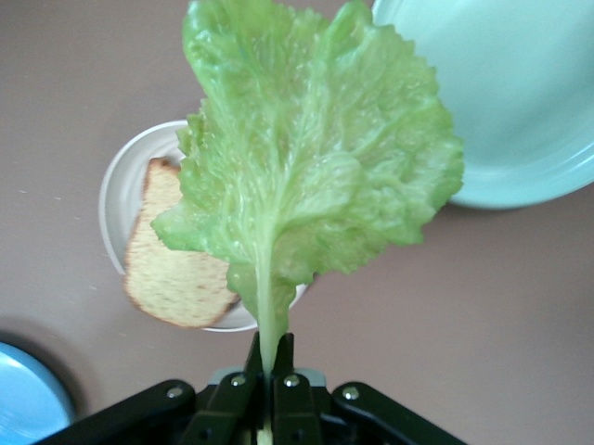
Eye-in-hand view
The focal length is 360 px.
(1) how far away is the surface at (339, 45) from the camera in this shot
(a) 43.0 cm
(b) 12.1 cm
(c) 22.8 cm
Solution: b
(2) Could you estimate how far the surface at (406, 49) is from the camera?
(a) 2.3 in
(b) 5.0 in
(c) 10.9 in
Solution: b
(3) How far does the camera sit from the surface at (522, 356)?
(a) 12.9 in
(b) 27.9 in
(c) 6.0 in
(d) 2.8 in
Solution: a
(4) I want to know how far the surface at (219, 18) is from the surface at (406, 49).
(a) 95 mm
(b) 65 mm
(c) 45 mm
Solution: b
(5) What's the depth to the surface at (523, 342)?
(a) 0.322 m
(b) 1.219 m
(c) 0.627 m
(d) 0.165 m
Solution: a
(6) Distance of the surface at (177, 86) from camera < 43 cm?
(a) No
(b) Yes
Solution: b
